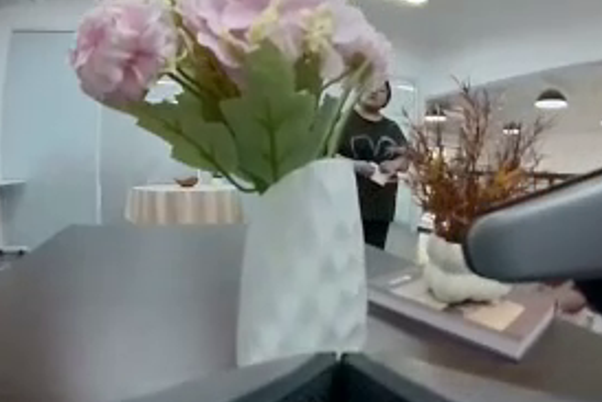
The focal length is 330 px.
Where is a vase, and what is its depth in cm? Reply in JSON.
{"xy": [306, 260], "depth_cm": 14.7}
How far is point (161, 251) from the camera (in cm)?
69.4
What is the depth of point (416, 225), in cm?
489.9
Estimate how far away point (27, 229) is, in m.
2.75
